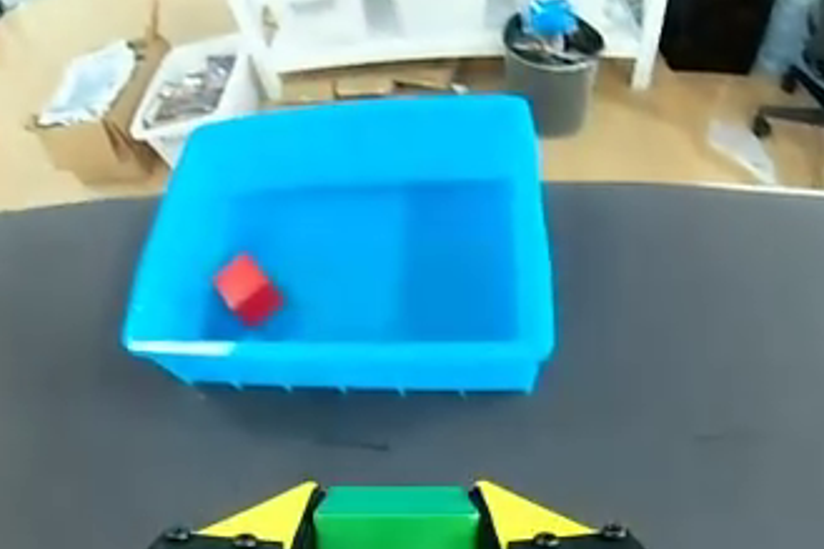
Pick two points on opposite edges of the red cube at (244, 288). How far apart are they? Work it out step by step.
True size ≈ 4.4 cm
Edges: (225, 264), (269, 319)
Apparent size = sqrt((269 - 225)^2 + (319 - 264)^2) = 70 px
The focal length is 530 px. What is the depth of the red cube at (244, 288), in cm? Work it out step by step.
Depth = focal length * true size / apparent size = 530 * 4.4 / 70 = 33.3 cm
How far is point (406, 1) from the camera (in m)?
1.225
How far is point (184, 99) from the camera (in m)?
1.408
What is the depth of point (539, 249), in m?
0.249
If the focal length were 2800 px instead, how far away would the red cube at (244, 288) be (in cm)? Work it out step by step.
Depth = focal length * true size / apparent size = 2800 * 4.4 / 70 = 176.0 cm
